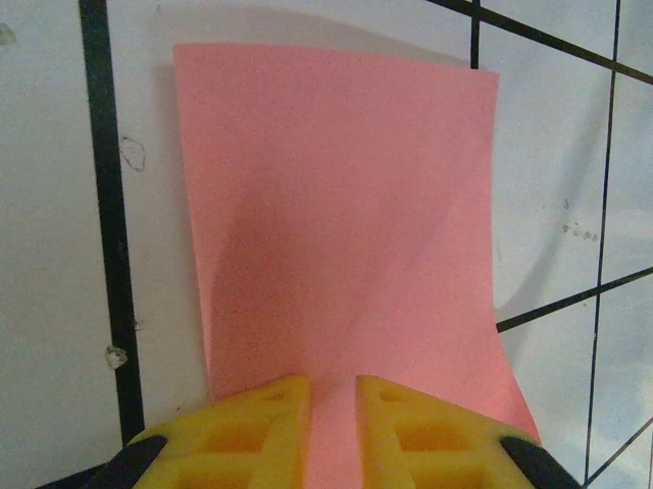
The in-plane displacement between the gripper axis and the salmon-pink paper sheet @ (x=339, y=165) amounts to 0.2 centimeters to the right and 4.8 centimeters up.
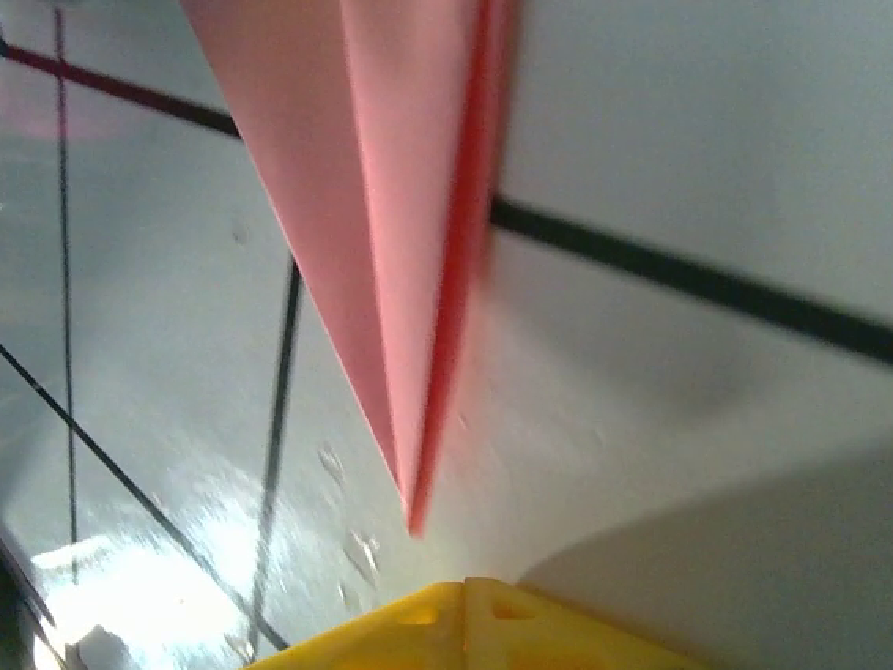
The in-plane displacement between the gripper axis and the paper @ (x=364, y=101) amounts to 1.4 centimeters to the left and 6.9 centimeters up.
